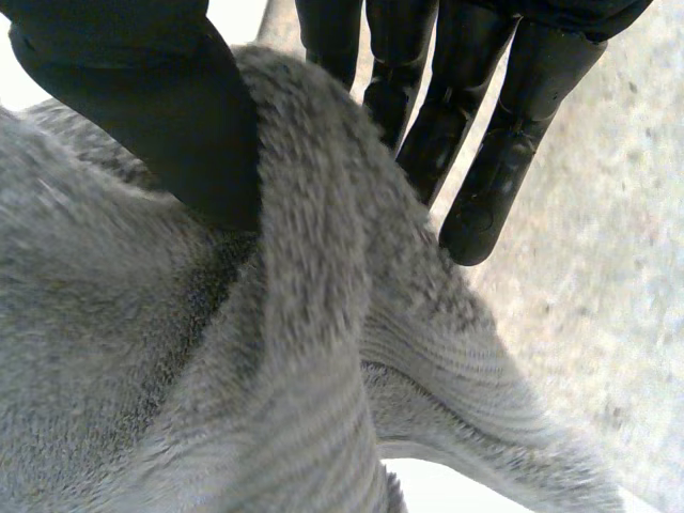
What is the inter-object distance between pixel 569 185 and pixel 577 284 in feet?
0.399

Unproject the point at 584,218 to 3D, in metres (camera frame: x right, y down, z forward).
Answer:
(0.295, -0.041, 0.502)

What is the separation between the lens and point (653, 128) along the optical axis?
0.465 meters

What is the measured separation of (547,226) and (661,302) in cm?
14.5

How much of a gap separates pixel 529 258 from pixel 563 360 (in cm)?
13.2

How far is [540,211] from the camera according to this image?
531mm

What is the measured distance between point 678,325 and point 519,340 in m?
0.165

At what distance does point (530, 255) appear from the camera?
1.760 feet

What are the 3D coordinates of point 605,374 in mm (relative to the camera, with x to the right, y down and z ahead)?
(311, 142, 486)

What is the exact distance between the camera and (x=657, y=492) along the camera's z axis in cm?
45.7

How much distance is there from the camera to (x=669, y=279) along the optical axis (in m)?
0.454

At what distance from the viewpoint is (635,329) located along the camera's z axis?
0.471 meters

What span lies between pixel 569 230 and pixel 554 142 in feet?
0.365

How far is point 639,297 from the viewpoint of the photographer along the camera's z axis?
46.9 cm

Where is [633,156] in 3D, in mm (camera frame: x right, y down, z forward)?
(336, -110, 474)

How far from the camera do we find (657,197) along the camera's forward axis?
0.461 m

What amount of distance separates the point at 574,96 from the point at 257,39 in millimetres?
598

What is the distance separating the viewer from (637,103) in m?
0.473
